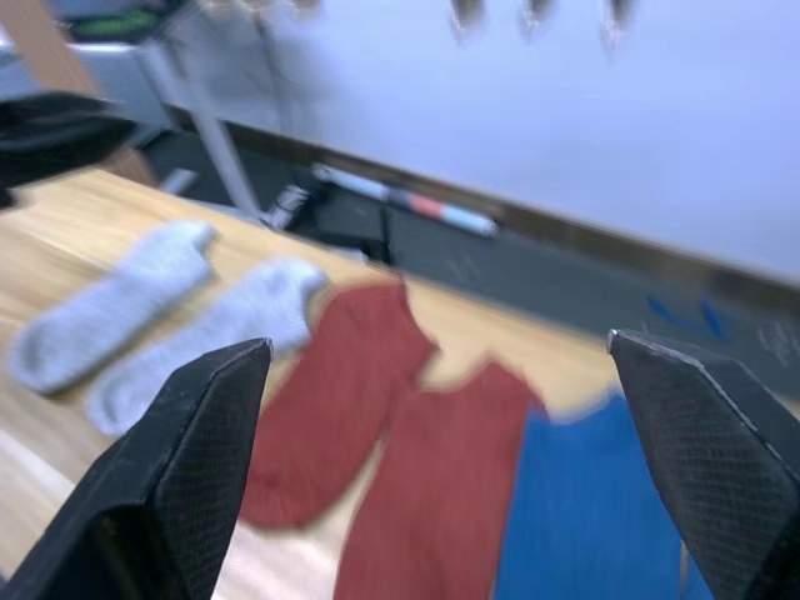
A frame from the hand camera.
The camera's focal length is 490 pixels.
To pick up the rust red sock at 320,425, how wide is it across? Answer in a sentence. -> That'd be about 2.8 inches.
Actual length of the rust red sock at 320,425, please. Tell me briefly. -> About 7.1 inches, I think.
